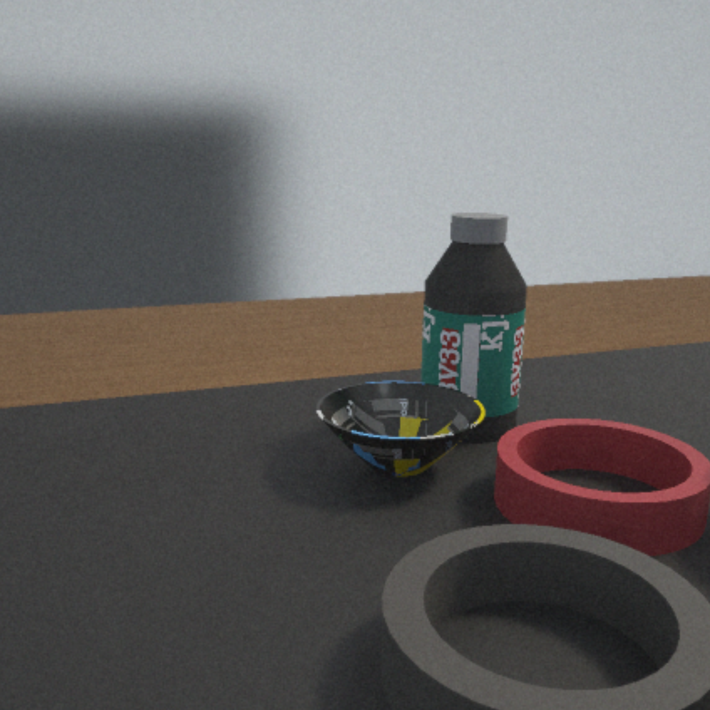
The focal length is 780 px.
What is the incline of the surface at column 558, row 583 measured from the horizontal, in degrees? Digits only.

90

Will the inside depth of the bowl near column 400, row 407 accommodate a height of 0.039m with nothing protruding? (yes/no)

no

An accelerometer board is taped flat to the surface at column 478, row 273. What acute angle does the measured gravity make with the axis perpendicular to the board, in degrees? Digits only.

58

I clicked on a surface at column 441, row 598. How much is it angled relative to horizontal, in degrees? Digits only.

90

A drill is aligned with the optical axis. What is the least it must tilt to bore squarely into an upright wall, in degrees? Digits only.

16

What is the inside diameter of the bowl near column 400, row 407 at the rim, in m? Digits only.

0.079

